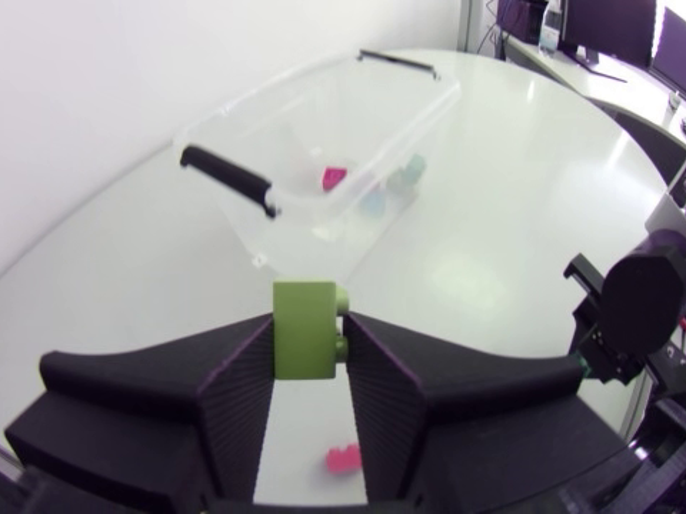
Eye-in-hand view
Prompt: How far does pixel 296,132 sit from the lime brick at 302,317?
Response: approx. 34.7 centimeters

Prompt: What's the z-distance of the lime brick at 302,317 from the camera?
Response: approx. 10.0 centimeters

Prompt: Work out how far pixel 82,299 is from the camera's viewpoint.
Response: approx. 35.3 centimeters

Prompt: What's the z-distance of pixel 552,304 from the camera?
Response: approx. 34.5 centimeters

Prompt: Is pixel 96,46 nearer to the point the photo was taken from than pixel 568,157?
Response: yes

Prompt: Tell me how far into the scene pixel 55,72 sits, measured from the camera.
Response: approx. 29.7 centimeters

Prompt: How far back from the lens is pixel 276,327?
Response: approx. 9.8 centimeters

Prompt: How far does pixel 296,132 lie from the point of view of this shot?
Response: approx. 39.2 centimeters

